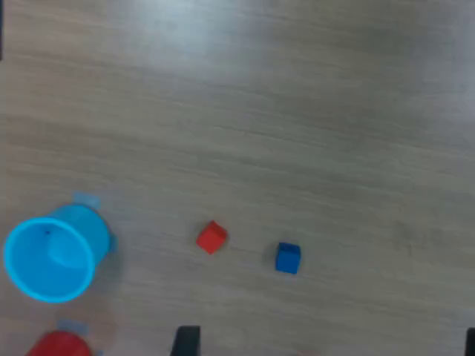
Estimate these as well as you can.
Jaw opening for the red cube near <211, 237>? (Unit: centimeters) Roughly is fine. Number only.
3
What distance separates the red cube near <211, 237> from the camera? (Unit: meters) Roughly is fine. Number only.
0.52
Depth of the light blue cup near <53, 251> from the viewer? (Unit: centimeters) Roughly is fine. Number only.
57
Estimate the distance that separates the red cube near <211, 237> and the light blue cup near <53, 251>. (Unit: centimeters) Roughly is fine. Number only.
20
